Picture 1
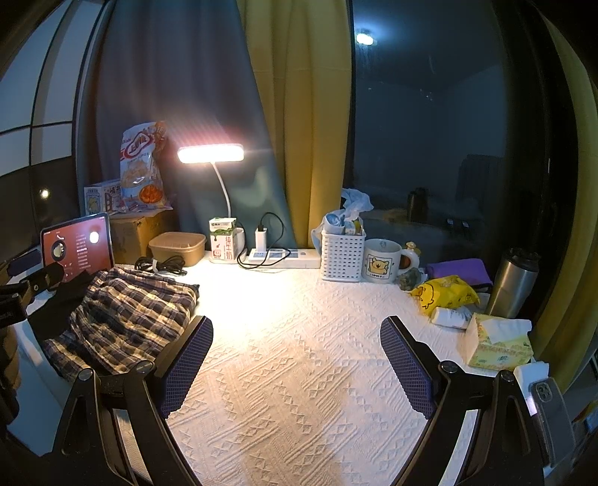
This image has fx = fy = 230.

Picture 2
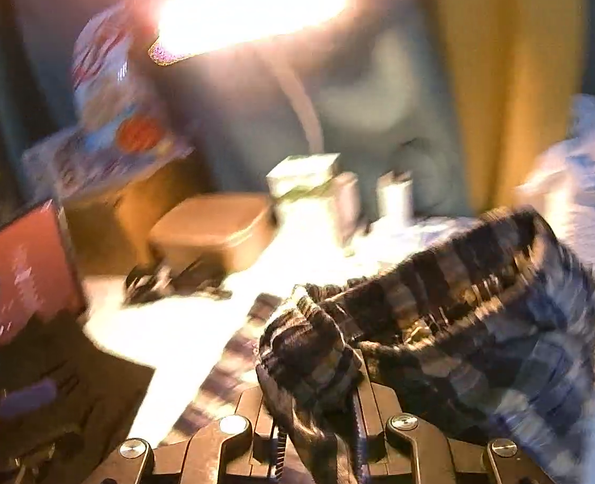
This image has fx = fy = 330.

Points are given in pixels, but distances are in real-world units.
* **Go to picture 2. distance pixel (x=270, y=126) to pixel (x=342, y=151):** 9.5cm
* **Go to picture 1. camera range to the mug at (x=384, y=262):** 50.0cm
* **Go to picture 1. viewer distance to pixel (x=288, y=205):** 58.5cm
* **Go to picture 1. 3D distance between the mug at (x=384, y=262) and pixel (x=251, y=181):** 37.0cm
